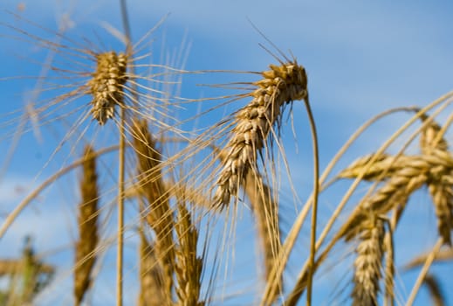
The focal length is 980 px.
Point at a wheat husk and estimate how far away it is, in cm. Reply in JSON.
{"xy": [257, 125], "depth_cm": 46.6}
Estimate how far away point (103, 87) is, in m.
0.542
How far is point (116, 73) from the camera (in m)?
0.552
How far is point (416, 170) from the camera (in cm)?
68.1
